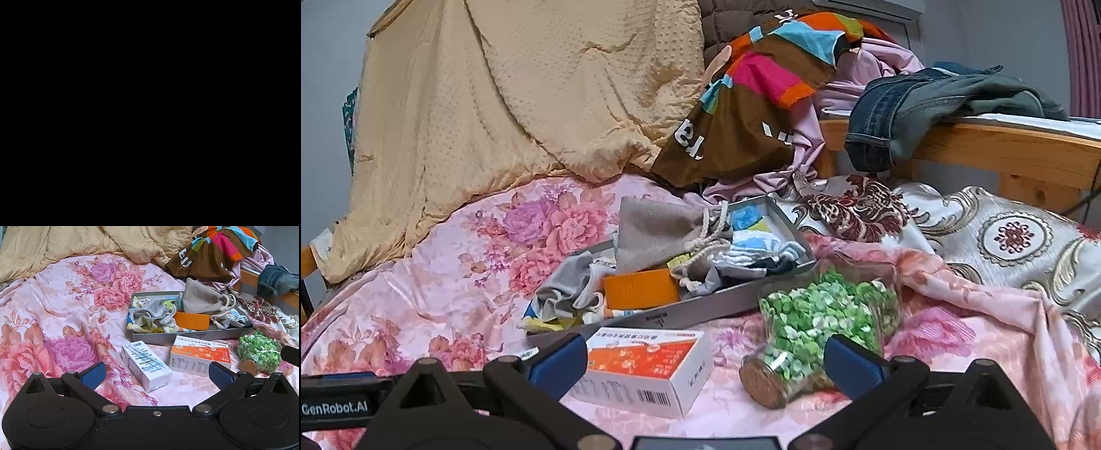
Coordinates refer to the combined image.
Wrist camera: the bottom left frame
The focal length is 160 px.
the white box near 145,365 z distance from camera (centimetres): 28.6
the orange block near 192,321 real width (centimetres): 3.9
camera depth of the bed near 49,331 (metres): 0.315
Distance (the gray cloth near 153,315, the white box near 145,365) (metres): 0.156
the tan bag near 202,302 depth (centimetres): 41.5
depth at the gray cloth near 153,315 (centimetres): 40.7
